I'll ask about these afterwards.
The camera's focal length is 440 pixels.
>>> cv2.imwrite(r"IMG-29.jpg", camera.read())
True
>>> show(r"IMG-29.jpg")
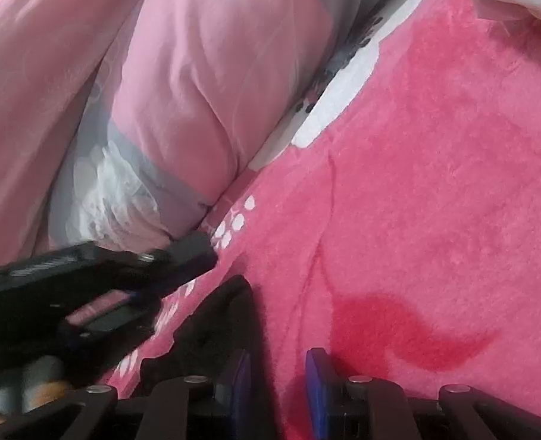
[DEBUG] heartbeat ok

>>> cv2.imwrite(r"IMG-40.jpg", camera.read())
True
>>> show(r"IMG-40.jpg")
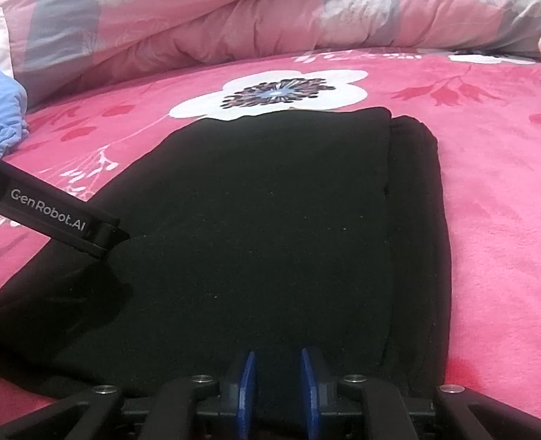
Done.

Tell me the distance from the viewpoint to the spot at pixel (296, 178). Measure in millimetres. 232 millimeters
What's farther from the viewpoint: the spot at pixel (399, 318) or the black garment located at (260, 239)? The black garment located at (260, 239)
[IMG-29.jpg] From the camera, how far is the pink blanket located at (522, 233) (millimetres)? 111 millimeters
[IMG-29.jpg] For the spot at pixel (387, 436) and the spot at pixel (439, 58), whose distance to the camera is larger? The spot at pixel (439, 58)
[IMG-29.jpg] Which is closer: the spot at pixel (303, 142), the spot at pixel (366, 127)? The spot at pixel (366, 127)
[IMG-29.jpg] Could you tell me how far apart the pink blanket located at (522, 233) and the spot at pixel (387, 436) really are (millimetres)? 74 millimeters
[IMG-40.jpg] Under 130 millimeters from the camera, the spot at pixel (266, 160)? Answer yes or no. No
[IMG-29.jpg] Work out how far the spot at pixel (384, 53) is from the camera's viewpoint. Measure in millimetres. 282 millimeters
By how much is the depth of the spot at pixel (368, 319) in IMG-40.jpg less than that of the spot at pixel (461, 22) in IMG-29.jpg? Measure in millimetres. 55 millimeters
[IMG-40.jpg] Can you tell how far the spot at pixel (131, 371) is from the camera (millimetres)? 142 millimeters
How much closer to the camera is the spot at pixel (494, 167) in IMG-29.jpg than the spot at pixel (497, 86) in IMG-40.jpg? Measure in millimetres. 375 millimeters
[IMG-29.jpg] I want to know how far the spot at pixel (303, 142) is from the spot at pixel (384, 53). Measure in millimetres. 86 millimeters
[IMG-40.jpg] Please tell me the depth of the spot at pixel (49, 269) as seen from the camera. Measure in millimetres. 192 millimeters
